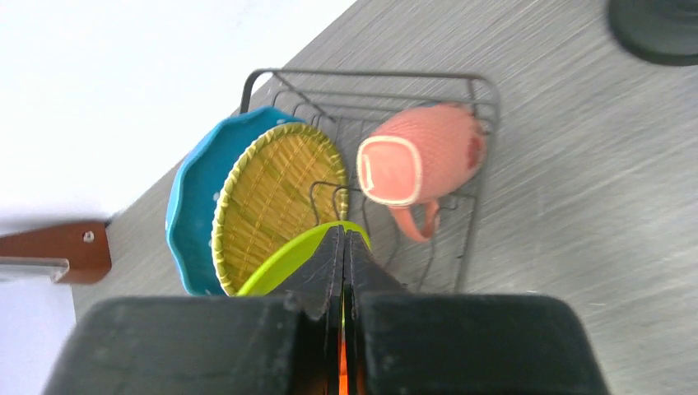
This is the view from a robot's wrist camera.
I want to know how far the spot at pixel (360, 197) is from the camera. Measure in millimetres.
around 412 mm
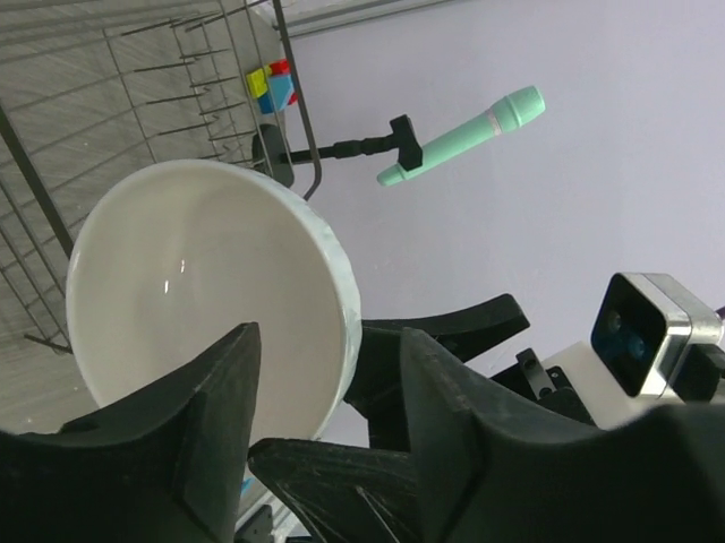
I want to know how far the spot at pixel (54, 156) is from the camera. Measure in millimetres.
around 384 mm
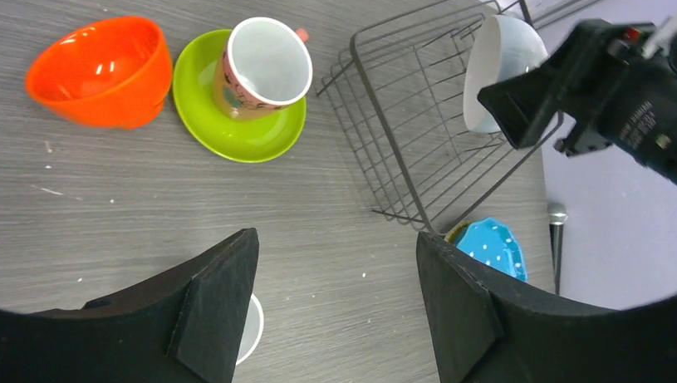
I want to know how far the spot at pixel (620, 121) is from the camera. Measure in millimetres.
around 243 mm
